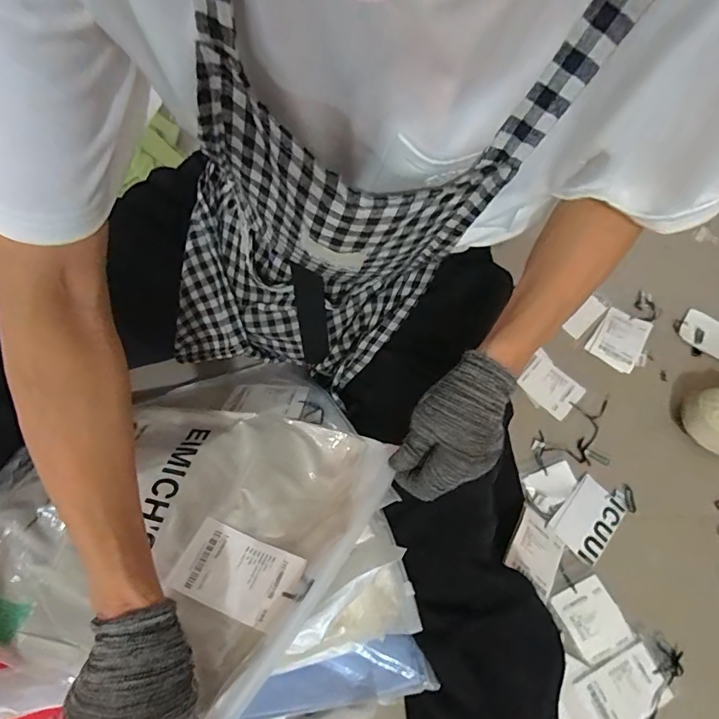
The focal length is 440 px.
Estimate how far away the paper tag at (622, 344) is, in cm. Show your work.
Endpoints: (639, 318), (609, 366)
Actual span ≈ 8.7 cm
Span in the image = √((639 - 609)² + (366 - 318)²) = 57 px
Distance = focal length · actual span / span in the image = 440 · 8.7 / 57 = 67.2 cm
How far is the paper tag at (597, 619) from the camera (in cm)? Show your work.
Endpoints: (571, 586), (611, 655)
Actual span ≈ 9.3 cm
Span in the image = √((611 - 571)² + (655 - 586)²) = 80 px
Distance = focal length · actual span / span in the image = 440 · 9.3 / 80 = 51.2 cm
